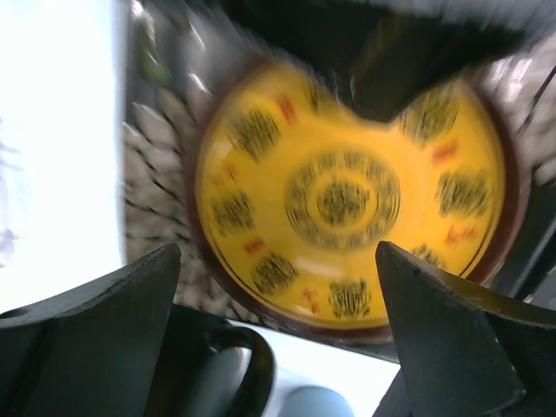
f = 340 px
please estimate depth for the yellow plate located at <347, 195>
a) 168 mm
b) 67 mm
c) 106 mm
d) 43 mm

a)

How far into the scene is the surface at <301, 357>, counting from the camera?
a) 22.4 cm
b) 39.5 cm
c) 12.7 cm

a)

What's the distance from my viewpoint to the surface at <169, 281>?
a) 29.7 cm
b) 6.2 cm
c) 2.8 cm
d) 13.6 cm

d)

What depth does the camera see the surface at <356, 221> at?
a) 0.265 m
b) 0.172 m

b)

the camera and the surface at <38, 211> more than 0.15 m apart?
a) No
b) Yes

b)

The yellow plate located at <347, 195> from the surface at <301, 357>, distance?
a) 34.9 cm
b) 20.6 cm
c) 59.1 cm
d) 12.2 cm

d)

